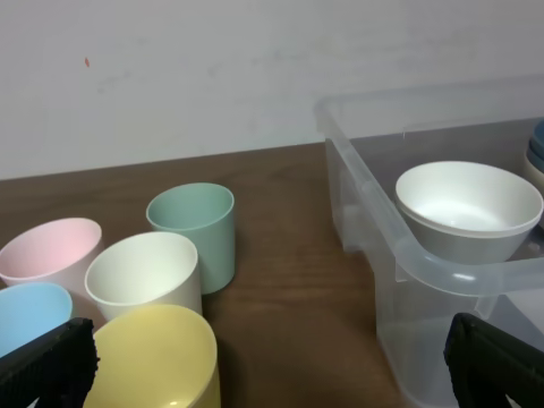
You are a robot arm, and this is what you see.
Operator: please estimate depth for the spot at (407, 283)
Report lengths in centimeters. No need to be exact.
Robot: 19 centimeters
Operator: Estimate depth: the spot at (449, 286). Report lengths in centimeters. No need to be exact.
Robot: 15 centimeters
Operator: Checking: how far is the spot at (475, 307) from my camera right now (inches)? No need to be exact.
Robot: 7 inches
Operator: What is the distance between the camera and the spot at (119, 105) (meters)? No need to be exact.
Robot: 0.55 meters
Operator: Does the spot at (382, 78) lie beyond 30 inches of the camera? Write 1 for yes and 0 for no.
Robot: 0
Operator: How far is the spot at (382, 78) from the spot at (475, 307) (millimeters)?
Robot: 461 millimeters
